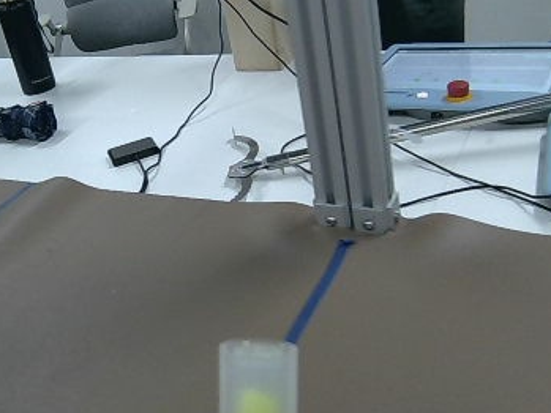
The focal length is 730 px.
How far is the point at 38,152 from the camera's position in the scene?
1194 millimetres

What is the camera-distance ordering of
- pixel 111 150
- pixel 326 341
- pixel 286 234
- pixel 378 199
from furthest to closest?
pixel 111 150
pixel 286 234
pixel 378 199
pixel 326 341

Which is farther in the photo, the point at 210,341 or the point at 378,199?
the point at 378,199

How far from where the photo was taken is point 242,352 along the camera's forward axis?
15.4cm

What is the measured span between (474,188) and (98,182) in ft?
1.709

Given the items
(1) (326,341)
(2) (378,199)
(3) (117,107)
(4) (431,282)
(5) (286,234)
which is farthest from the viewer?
(3) (117,107)

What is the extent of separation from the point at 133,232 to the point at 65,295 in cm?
10.4

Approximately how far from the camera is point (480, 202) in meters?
0.863

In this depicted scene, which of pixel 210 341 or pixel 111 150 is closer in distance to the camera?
pixel 210 341

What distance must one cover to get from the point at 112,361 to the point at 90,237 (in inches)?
7.58

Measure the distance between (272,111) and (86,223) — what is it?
52.9 centimetres

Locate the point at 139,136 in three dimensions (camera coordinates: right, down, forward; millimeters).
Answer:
(-223, -116, 1181)

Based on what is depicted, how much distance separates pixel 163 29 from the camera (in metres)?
2.570

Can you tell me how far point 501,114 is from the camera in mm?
971

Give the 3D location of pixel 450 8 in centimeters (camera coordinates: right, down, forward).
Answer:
(34.4, -39.2, 147.7)

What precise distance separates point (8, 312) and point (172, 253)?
0.154 m

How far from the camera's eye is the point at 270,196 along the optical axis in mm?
943

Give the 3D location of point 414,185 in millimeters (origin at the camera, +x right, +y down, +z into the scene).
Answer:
(168, -26, 914)

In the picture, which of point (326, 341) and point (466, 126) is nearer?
point (326, 341)

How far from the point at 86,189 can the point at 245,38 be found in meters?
0.597

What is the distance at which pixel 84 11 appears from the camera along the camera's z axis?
2.622m

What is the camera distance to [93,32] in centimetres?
261.6

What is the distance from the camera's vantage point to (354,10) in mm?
532
